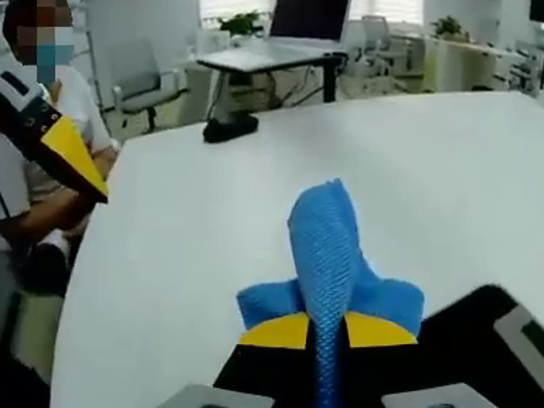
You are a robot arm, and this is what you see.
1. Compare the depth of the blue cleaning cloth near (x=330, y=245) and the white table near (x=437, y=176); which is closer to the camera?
The blue cleaning cloth, I think.
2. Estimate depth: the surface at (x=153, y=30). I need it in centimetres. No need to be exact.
Roughly 360 cm.
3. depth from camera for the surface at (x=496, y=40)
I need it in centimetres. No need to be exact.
Roughly 422 cm.
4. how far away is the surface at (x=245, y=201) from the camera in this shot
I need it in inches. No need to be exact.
Around 13 in.
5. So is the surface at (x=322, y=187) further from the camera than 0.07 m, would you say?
Yes
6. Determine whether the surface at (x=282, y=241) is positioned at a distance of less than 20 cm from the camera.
No
